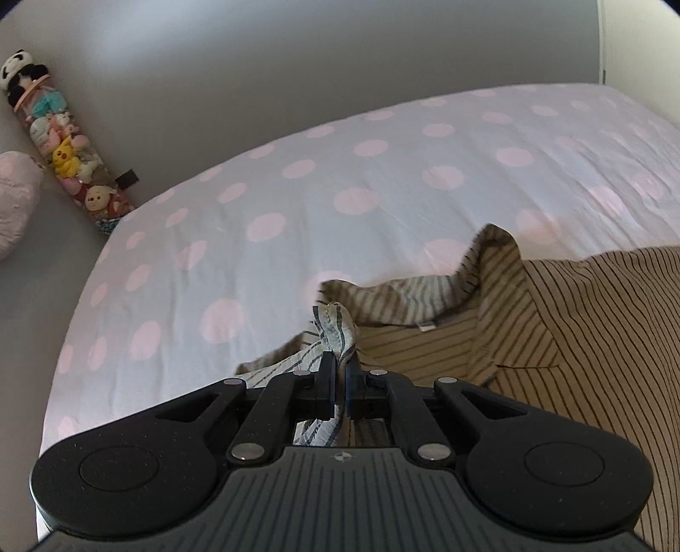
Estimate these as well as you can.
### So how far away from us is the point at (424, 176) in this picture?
Its depth is about 47.3 cm.

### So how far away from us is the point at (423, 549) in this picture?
Its depth is about 3.4 cm.

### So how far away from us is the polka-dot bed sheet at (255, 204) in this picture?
Its depth is about 54.5 cm.

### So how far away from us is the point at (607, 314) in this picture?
Its depth is about 25.1 cm.

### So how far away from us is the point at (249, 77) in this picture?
Its depth is about 116.8 cm.

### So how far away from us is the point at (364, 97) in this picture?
Its depth is about 131.1 cm.

